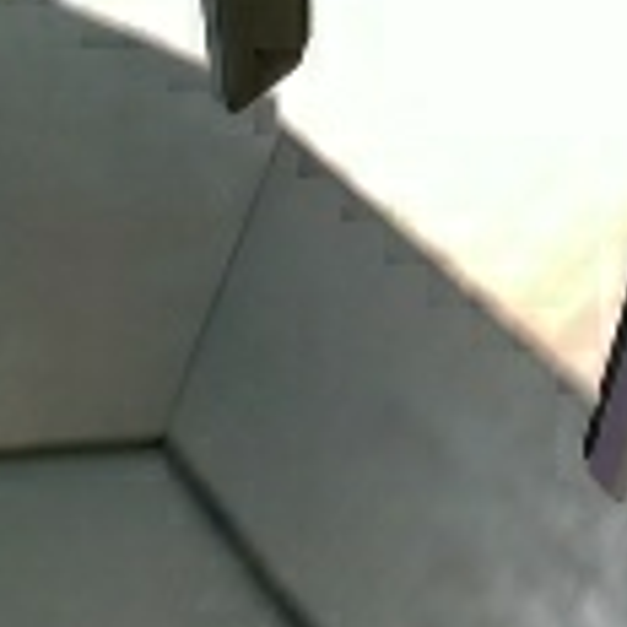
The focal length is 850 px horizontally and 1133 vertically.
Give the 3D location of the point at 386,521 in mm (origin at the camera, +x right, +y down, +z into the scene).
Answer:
(44, 93, 495)

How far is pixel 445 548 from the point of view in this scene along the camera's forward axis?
0.481m

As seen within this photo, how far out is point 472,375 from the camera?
536 mm

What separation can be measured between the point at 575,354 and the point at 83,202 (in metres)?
0.341

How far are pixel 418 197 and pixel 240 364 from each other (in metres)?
0.200

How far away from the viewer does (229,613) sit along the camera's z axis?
46.3cm

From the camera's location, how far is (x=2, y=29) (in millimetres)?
501

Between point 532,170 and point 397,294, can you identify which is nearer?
point 397,294

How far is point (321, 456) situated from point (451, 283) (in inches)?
5.16

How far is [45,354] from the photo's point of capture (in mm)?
492

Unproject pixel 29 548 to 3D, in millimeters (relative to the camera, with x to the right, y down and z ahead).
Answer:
(-142, 89, 428)

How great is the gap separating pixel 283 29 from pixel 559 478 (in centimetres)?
38.2

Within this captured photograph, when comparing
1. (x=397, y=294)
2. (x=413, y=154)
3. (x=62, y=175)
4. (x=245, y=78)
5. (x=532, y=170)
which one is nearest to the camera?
(x=245, y=78)

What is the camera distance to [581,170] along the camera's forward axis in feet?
1.989

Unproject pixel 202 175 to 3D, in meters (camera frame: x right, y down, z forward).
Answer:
(-0.077, -0.071, 0.607)

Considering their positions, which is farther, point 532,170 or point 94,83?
point 532,170

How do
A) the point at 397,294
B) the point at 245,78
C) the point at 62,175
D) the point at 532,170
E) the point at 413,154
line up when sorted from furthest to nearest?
the point at 413,154 → the point at 532,170 → the point at 397,294 → the point at 62,175 → the point at 245,78

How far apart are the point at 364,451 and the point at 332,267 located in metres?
0.118

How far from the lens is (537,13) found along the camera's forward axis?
2.089 feet

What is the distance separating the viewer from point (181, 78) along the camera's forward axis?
0.602 metres

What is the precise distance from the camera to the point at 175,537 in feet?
1.614

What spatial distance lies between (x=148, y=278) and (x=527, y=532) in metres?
0.266

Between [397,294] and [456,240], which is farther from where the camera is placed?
[456,240]
